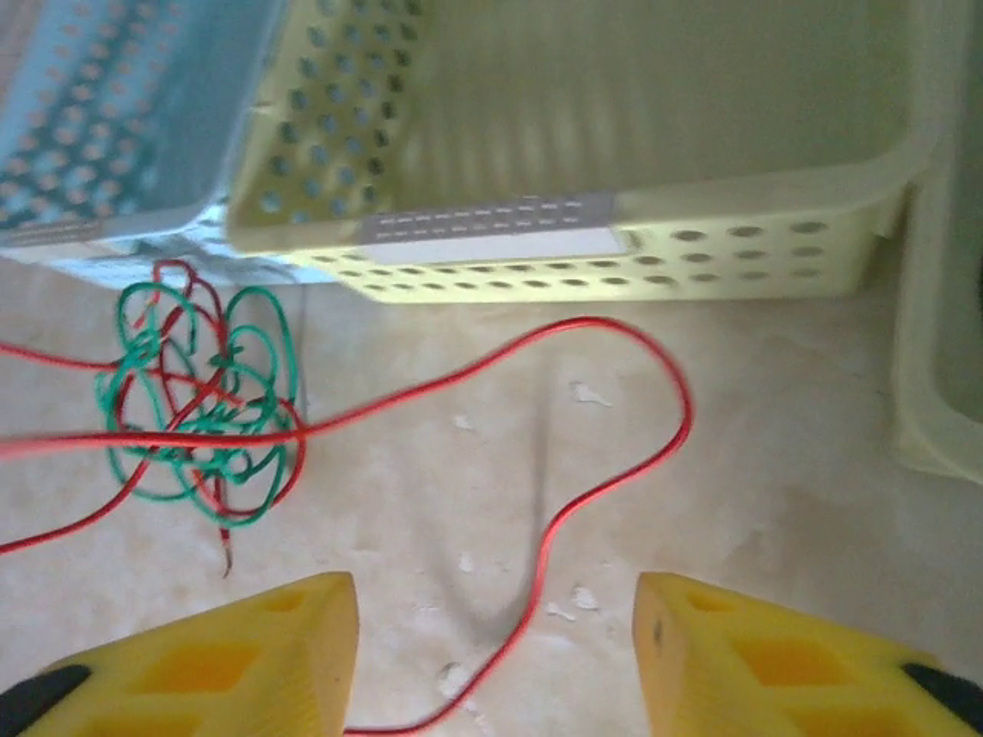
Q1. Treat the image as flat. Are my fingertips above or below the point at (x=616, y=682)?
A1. Above

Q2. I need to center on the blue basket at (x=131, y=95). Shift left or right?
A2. Left

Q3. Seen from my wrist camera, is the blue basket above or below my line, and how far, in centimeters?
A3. Up by 6.7 centimetres

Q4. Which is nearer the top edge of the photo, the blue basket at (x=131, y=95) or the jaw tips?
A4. The blue basket at (x=131, y=95)

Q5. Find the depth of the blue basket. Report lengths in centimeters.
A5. 37.8 centimetres

